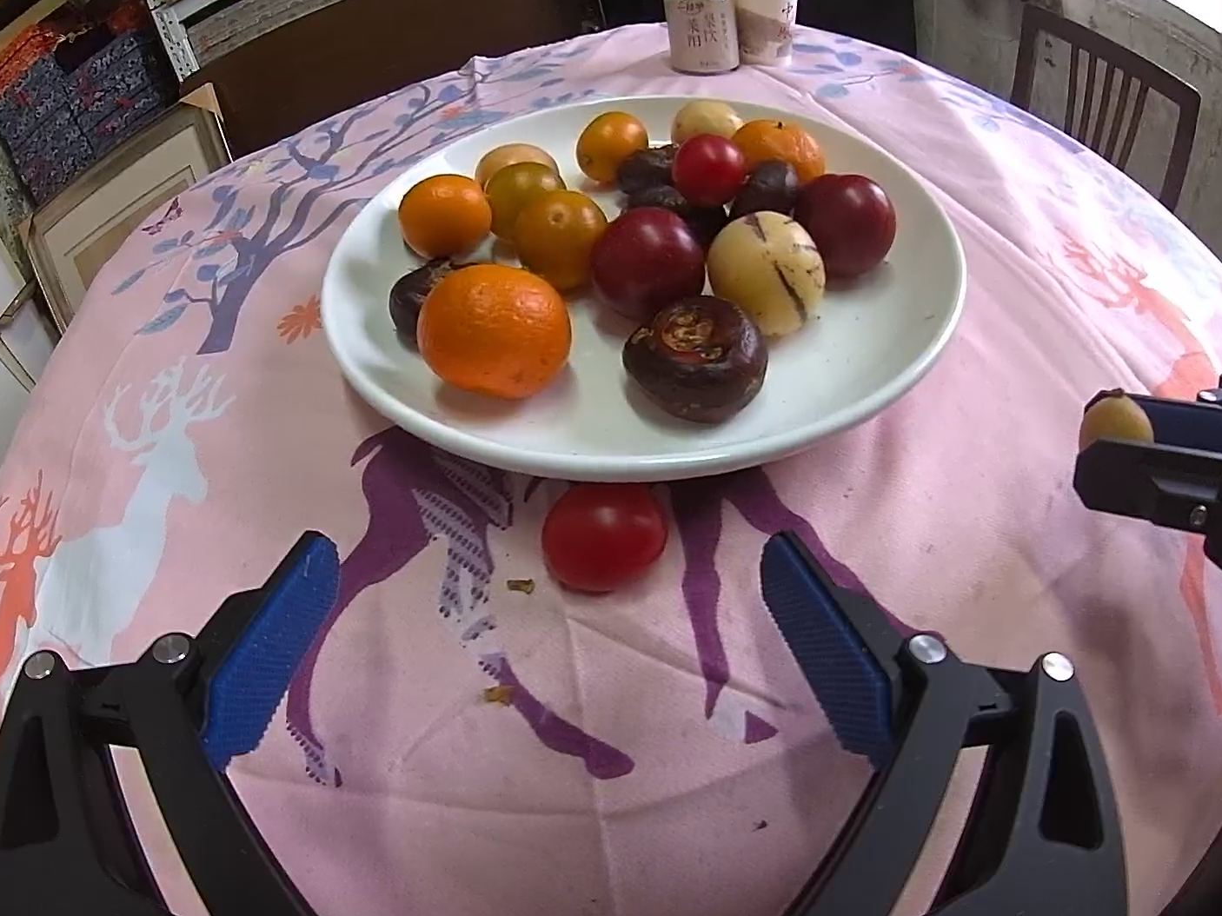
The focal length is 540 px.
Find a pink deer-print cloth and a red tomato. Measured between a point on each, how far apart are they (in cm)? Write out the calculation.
Pink deer-print cloth: at (468, 774), depth: about 10.5 cm
Red tomato: at (605, 537), depth: about 12.4 cm
Difference across the image: about 6.7 cm
Depth difference = 12.4 - 10.5 = 1.9 cm
Distance = sqrt(difference across the image^2 + depth difference^2) = sqrt(6.7^2 + 1.9^2) = 7.0 cm
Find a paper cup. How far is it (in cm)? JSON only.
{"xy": [765, 19], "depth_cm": 36.9}
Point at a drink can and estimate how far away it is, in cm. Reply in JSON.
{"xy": [701, 26], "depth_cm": 37.4}
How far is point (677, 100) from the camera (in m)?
0.27
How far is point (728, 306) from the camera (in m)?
0.15
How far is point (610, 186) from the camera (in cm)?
26.0
